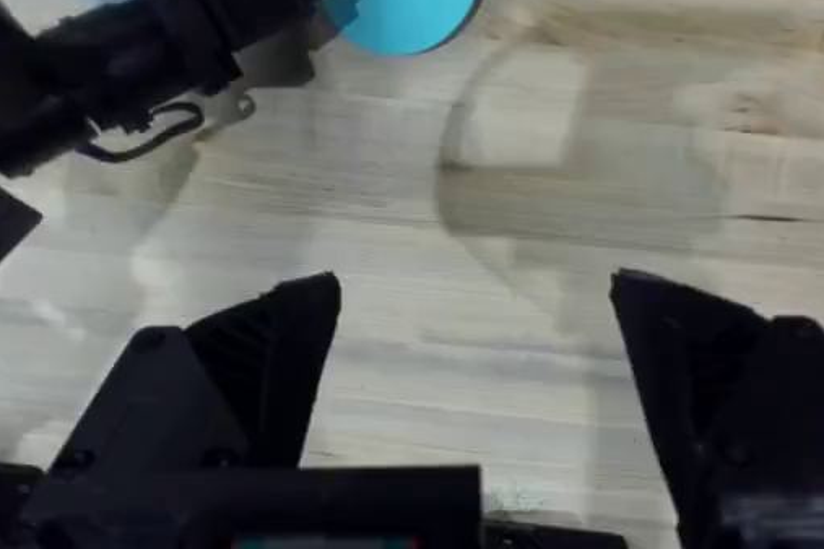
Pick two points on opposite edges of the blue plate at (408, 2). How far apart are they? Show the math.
True size ≈ 7.7 cm
Edge pixels: (358, 9), (475, 9)
Size in pixels = 475 - 358 = 117 px
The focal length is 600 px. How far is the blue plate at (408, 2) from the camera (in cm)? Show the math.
Distance = focal length × true size / size in pixels = 600 × 7.7 / 117 = 39.5 cm
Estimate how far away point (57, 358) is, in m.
0.481
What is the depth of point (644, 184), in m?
0.421
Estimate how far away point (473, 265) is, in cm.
44.3
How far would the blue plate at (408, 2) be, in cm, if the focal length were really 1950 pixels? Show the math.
Distance = focal length × true size / size in pixels = 1950 × 7.7 / 117 = 128.3 cm
